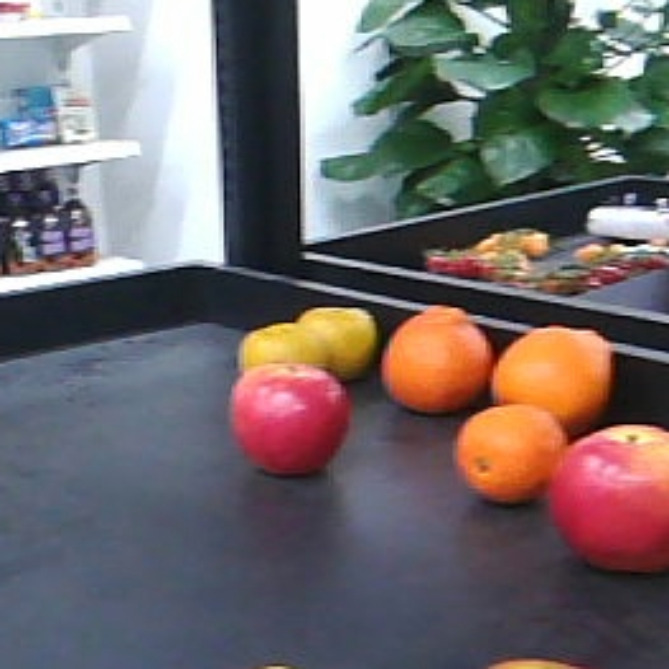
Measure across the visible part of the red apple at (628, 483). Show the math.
Physical span ~ 9.2 cm
Opposite edges: (628, 426), (628, 571)
Apparent span = 571 - 426 = 145 px
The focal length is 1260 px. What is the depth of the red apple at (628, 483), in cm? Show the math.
Depth = focal length * physical span / apparent span = 1260 * 9.2 / 145 = 79.9 cm
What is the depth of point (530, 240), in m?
1.751
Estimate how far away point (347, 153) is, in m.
3.153
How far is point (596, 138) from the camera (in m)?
2.740
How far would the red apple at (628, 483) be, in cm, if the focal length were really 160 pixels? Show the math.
Depth = focal length * physical span / apparent span = 160 * 9.2 / 145 = 10.2 cm
